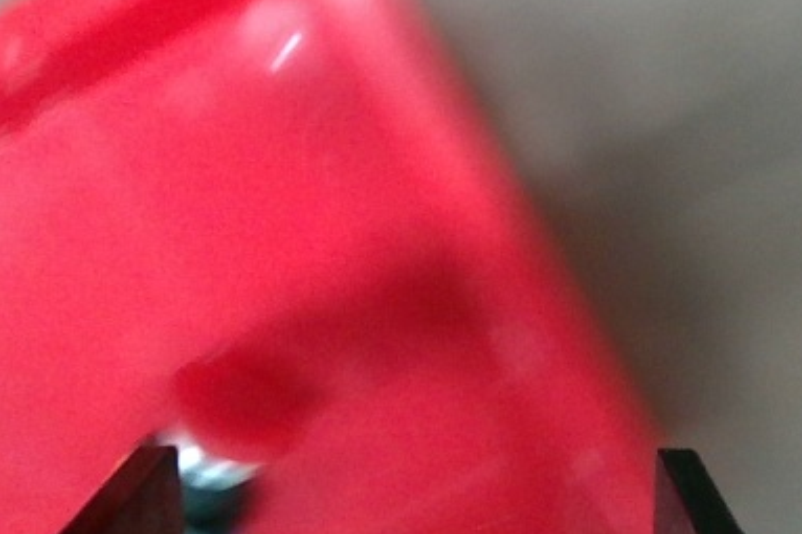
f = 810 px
Operator question: how far should I jog the arm left/right and up/down to center on the red tray at pixel (197,191)? Use centimeters. Round it. Just the number. Use signs: + is right and down.
Answer:
(-6, -5)
What forward advance puts the fingertips level with the red tray at pixel (197,191)? Use centimeters. Round it. Just the number.
Answer:
6
